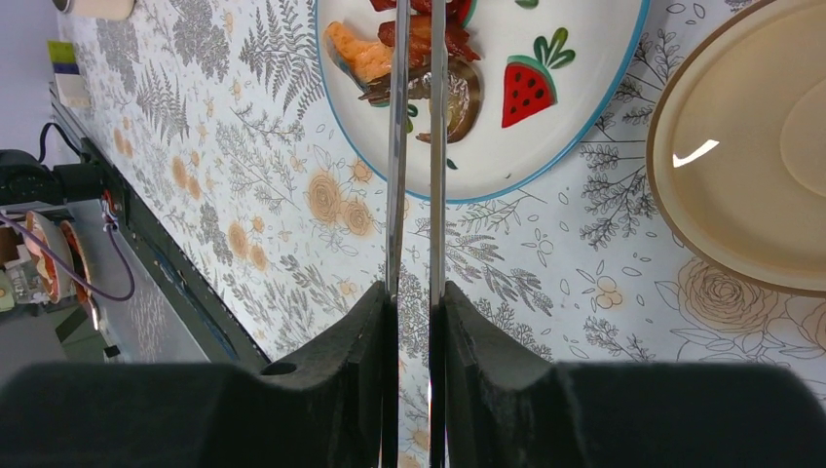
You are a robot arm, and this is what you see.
Prompt: how far sideways is the beige round dish at <755, 186> from the tool tip
Round it. Reply in plain English.
Response: 0.13 meters to the right or so.

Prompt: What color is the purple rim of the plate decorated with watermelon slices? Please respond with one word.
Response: Blue

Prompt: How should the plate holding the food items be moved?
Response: Keep it level and move it slowly.

Prompt: The beige round dish at <755, 186> — how far ahead of the fingertips along the approach axis? Round it. Reply in plain English.
Response: That'd be 0.04 meters.

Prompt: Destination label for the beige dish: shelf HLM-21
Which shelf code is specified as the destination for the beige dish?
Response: Shelf HLM-21

Prompt: How far are the pincers' tips from the white plate at <545, 166>? Round it. Reply in plain English.
Response: Close to 0.10 meters.

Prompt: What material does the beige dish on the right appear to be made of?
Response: The beige dish appears to be made of glazed ceramic or a similar glossy material.

